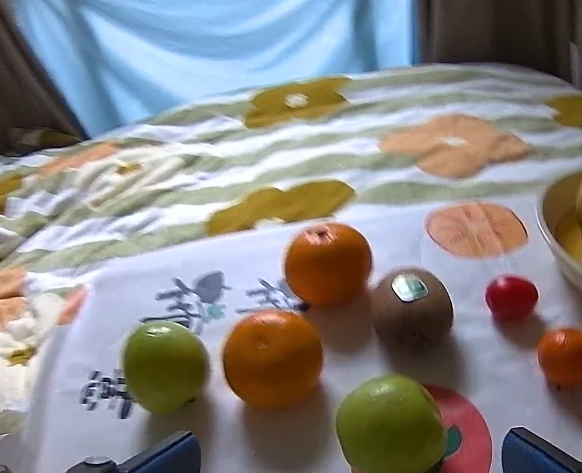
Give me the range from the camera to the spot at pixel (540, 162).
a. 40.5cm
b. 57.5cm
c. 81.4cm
c
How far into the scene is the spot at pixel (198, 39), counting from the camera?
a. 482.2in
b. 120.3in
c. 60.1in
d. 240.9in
c
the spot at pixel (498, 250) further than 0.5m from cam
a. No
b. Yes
a
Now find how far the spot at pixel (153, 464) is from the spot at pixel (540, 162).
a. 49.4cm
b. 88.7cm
b
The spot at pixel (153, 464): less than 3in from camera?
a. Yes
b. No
b
